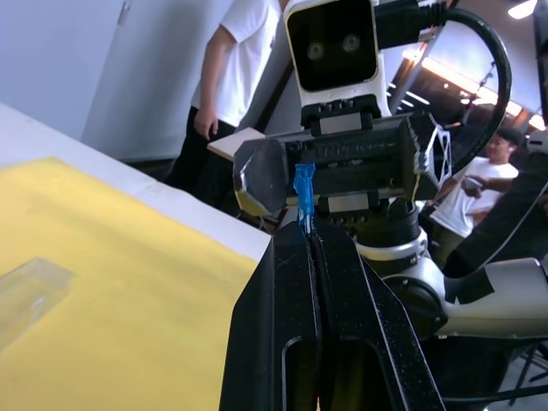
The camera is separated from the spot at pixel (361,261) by seven centimetres.
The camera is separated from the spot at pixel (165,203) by sixty-three centimetres.
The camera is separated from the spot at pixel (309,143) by seventeen centimetres.
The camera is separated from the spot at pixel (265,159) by fourteen centimetres.
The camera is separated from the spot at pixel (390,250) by thirty centimetres.
